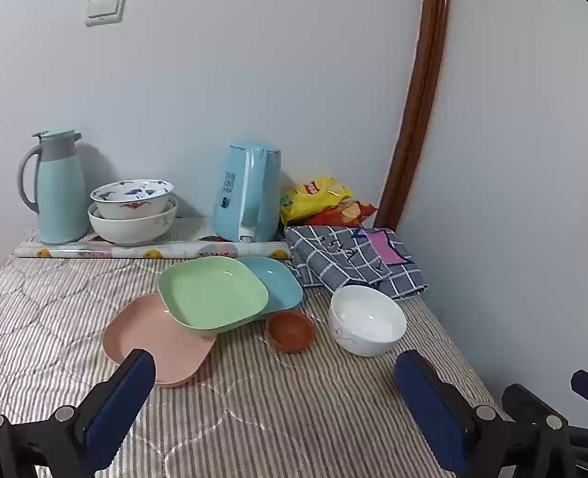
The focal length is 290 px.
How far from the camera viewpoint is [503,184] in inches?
18.94

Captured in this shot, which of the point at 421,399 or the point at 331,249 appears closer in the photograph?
the point at 421,399

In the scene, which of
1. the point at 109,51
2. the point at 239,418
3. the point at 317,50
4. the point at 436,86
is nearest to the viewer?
the point at 239,418

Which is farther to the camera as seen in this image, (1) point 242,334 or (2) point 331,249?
(2) point 331,249

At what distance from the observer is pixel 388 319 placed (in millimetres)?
427

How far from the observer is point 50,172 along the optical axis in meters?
0.400

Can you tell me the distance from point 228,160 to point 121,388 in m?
0.540

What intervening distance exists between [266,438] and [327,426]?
0.251 ft

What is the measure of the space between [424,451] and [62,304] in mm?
578

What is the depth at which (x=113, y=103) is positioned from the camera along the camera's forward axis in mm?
498

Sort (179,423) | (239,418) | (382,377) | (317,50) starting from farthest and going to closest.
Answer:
(317,50) > (382,377) > (239,418) > (179,423)

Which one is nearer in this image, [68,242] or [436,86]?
[68,242]

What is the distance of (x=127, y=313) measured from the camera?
1.127 feet

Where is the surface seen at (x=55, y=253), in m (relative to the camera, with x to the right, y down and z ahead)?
(-0.467, 0.014, 0.422)

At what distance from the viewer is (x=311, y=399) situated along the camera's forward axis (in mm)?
316

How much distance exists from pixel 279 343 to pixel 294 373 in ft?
0.172

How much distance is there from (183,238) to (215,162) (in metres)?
0.200

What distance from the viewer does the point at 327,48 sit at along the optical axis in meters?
0.591

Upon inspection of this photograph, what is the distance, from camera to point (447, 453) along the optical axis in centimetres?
5.8

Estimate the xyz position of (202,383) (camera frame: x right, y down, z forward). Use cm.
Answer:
(-11.0, 17.4, 30.5)

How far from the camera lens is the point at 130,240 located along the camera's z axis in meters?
0.474

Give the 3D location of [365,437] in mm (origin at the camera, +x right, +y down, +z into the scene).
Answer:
(91, 234, 278)

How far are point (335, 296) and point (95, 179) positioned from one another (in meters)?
0.600
